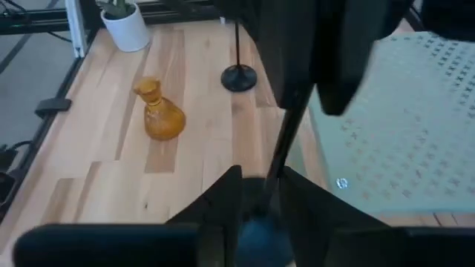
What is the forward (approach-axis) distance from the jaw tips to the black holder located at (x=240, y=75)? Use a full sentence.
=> Looking down the gripper's axis, the fingertips are behind the black holder located at (x=240, y=75) by 14.2 inches.
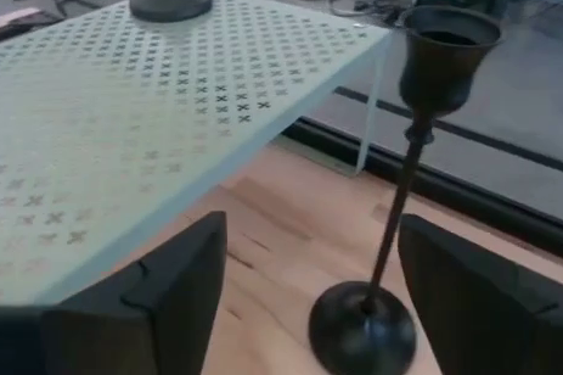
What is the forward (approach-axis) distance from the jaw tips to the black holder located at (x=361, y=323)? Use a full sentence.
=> Looking down the gripper's axis, the fingertips are behind the black holder located at (x=361, y=323) by 3.9 inches.
